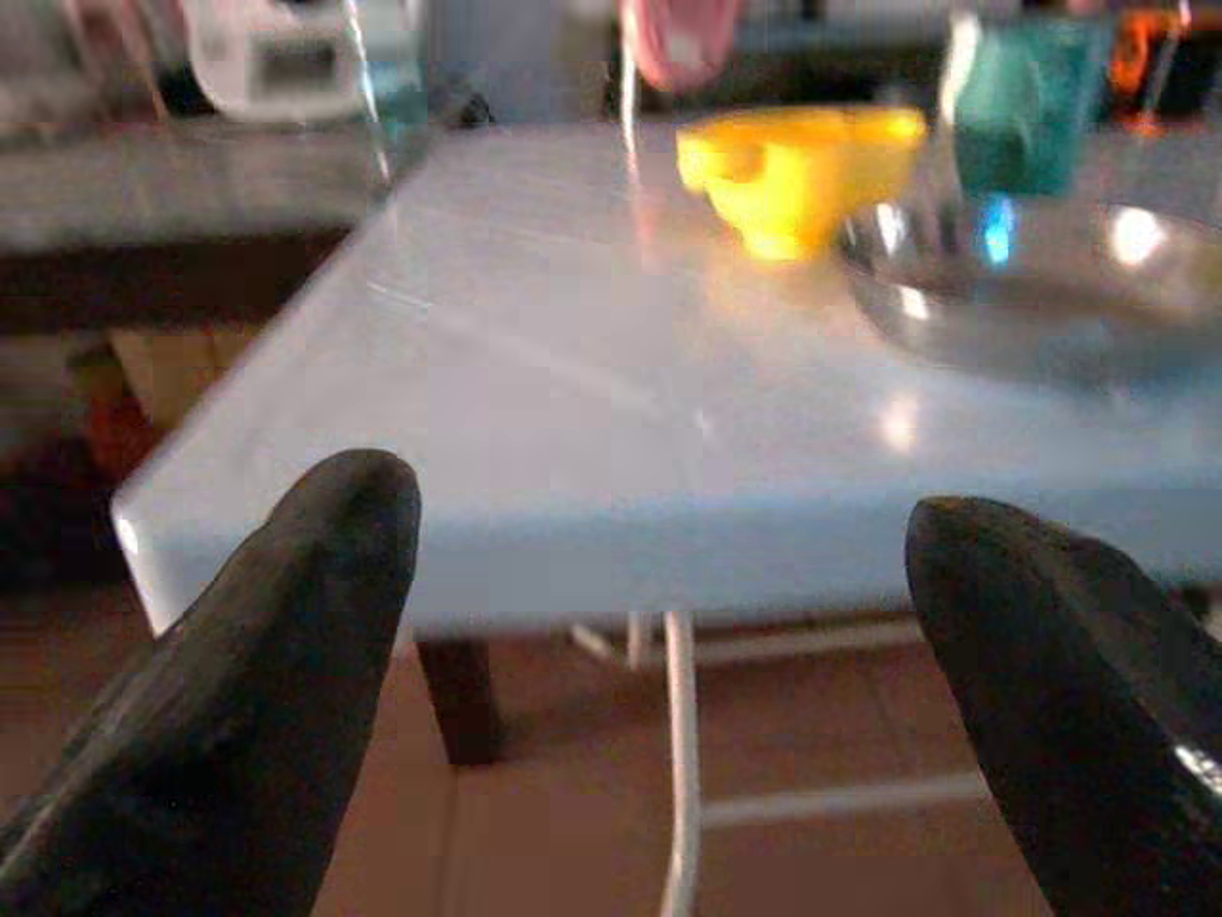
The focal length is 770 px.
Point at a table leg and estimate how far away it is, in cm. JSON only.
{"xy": [455, 663], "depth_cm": 88.0}
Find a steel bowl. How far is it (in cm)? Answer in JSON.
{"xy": [1072, 291], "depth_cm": 33.1}
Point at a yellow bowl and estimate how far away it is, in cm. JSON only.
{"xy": [783, 172], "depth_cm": 36.3}
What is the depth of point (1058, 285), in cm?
33.7
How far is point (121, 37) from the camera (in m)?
0.977
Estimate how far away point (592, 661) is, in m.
1.125
